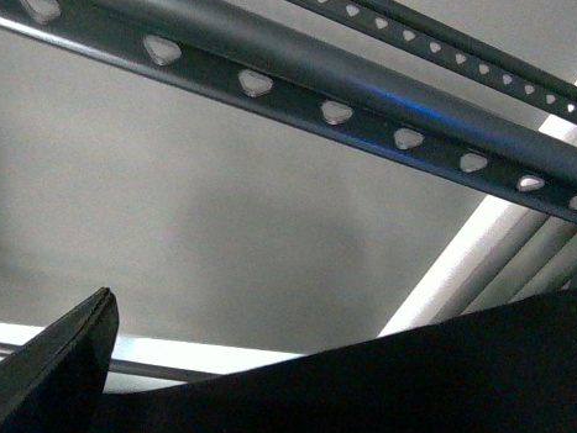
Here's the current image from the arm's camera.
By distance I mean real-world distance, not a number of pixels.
<question>Please determine how far apart the spot at pixel (56, 404) and the spot at pixel (79, 420) are.</question>
<answer>10mm.</answer>
<question>Please tell me the depth of the spot at pixel (282, 100) as seen from the camera.</question>
<answer>291mm.</answer>
<question>How much farther into the scene does the spot at pixel (449, 116) lie than the spot at pixel (79, 420)?</question>
<answer>221mm.</answer>
<question>How far apart are the spot at pixel (321, 112) and the spot at pixel (449, 116) in real space, point to point?</question>
<answer>79mm.</answer>
<question>Tell me the distance between the spot at pixel (576, 216) and the spot at pixel (282, 100).</question>
<answer>250mm.</answer>
<question>Please report the distance between the lens and the spot at pixel (576, 216).</question>
<answer>382mm.</answer>
<question>which is deeper the spot at pixel (56, 404) or the spot at pixel (321, 112)</question>
<answer>The spot at pixel (321, 112).</answer>
